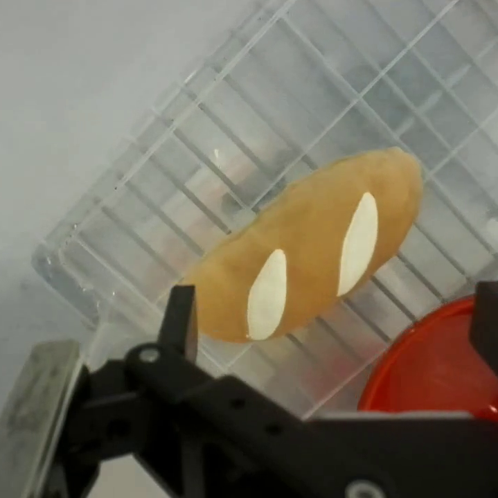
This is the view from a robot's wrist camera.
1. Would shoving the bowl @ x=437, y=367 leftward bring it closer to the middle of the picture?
yes
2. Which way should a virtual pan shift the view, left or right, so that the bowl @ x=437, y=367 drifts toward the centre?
right
